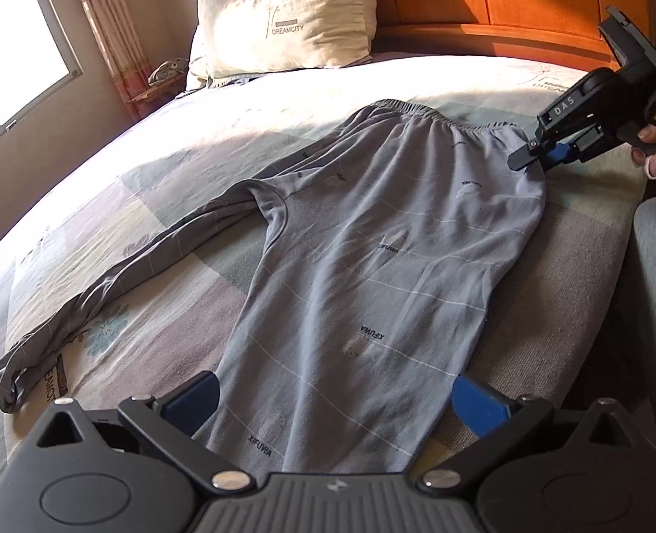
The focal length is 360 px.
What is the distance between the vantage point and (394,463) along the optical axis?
0.175 m

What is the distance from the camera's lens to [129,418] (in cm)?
7.8

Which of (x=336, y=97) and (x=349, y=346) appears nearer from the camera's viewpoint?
(x=349, y=346)

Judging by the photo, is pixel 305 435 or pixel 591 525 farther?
pixel 305 435

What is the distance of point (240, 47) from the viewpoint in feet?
3.025

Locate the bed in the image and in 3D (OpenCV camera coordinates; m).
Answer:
(148,197), at (-0.305, -0.121, 0.552)

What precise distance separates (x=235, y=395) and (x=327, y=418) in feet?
0.222

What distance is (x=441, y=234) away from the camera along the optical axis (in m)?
0.292

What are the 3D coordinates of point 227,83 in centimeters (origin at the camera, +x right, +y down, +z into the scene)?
(-36.4, -66.4, 114.4)

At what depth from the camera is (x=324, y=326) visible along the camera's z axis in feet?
0.841

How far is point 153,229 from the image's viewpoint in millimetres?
462

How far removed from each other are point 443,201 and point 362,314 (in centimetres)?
14.4

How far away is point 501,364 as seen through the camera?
20.1cm

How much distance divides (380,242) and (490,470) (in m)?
0.253

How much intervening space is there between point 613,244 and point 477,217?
13.0 centimetres

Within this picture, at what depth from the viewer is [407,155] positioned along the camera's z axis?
378 mm

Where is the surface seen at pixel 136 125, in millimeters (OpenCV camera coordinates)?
(-796, -596, 1259)

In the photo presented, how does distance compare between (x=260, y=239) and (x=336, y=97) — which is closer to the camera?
(x=260, y=239)
